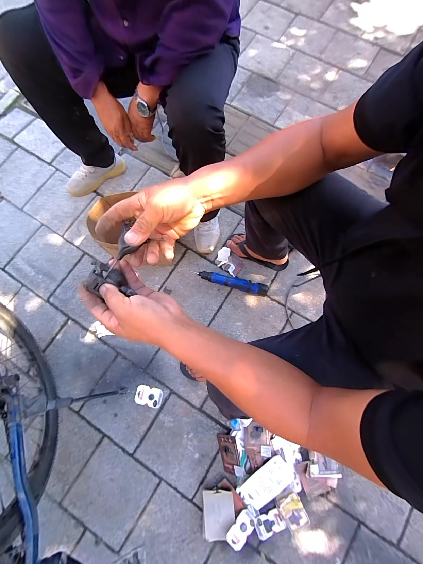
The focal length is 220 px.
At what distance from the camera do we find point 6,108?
114.3cm

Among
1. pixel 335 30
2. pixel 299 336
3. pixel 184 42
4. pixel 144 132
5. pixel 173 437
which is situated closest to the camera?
pixel 299 336

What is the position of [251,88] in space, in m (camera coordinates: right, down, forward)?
(0.204, -0.987, 1.146)

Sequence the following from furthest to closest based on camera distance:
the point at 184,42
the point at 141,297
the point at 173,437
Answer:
the point at 173,437 → the point at 184,42 → the point at 141,297

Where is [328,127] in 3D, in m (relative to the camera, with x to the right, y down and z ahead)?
(0.173, -0.229, 0.332)

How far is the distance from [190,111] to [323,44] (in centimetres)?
132.6

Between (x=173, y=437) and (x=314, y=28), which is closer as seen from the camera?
(x=173, y=437)

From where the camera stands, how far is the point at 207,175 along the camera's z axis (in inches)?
13.41

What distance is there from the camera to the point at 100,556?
0.713 meters

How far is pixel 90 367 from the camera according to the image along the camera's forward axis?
33.64 inches

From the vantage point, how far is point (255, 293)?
0.877 metres

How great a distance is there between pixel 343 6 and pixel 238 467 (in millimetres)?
2356

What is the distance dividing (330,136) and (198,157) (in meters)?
0.347

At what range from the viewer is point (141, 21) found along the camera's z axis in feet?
1.709

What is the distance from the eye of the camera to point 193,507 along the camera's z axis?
743 mm

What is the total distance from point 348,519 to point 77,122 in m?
1.584

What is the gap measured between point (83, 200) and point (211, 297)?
0.728 metres

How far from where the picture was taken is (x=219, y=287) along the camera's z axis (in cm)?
92.0

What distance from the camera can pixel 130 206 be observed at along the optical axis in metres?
0.347

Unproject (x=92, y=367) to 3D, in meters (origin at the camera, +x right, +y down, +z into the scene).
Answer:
(-0.454, 0.327, 0.854)

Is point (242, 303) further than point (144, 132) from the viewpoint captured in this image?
Yes

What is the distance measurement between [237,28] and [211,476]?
1390 millimetres
